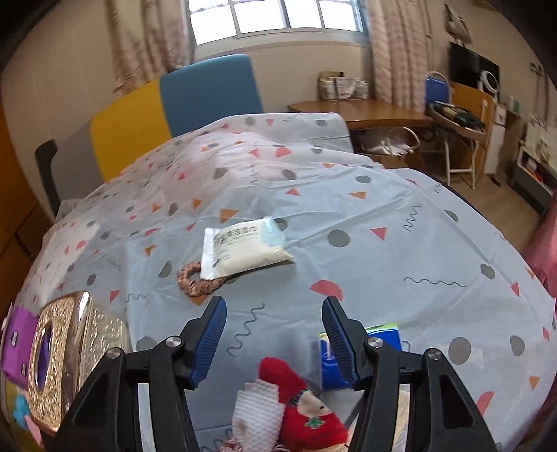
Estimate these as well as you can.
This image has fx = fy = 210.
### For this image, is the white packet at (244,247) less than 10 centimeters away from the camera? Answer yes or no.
No.

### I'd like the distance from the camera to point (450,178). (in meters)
Approximately 1.158 meters.

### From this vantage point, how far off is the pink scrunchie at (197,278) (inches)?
Approximately 10.7 inches.

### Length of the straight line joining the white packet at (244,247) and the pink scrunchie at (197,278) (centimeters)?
Approximately 8.0 centimeters.

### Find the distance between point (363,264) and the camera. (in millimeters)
Approximately 248 millimeters.

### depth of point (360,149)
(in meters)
Approximately 0.795 meters.

